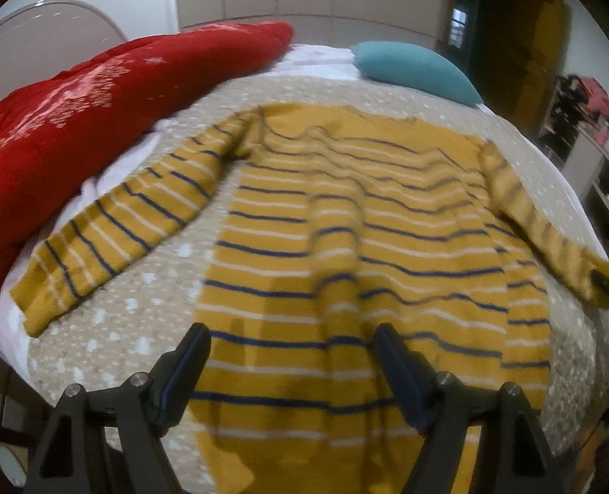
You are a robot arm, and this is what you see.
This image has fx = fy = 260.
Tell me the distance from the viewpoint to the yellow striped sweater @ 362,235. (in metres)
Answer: Roughly 0.213 metres
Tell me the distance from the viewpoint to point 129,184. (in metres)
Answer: Roughly 0.244 metres
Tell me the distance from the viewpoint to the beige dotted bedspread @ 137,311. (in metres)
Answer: Roughly 0.160 metres
